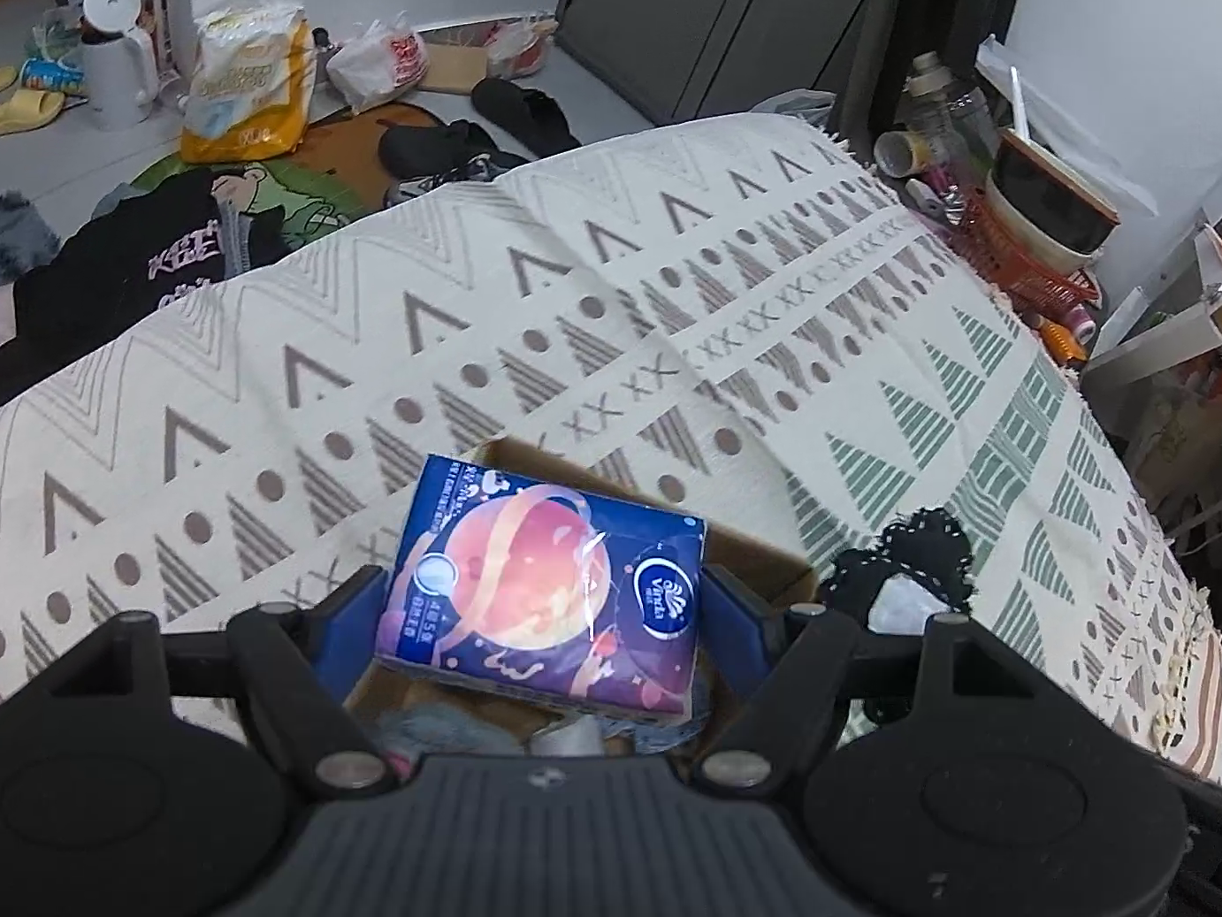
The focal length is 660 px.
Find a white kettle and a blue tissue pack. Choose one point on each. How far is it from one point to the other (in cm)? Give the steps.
White kettle: at (114, 52), depth ≈ 86.3 cm
Blue tissue pack: at (547, 592), depth ≈ 13.5 cm
Difference in the image plane ≈ 104.8 cm
Depth difference = 86.3 − 13.5 = 72.8 cm
Distance = √(difference in the image plane² + depth difference²) = √(104.8² + 72.8²) = 127.6 cm
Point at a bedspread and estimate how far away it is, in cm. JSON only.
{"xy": [640, 309], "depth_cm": 43.7}
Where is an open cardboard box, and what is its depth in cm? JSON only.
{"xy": [764, 565], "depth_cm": 26.0}
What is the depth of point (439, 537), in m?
0.14
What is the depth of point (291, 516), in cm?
31.5
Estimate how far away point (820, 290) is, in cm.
48.1
